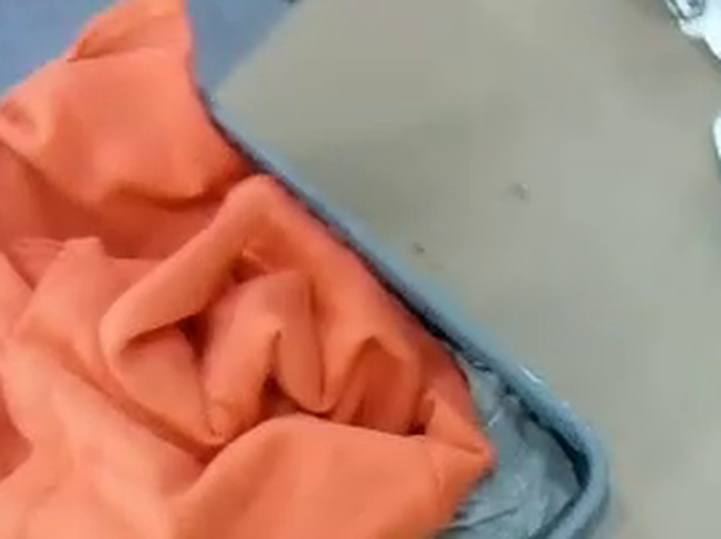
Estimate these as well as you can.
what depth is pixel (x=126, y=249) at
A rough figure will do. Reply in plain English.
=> 45 centimetres.
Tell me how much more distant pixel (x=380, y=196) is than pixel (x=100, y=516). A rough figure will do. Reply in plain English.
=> 18 centimetres farther.
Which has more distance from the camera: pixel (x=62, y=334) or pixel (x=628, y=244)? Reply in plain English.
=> It's pixel (x=628, y=244).
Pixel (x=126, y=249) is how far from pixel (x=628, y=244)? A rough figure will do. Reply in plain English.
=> 24 centimetres or so.
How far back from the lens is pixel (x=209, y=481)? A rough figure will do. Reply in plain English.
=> Looks like 34 centimetres.
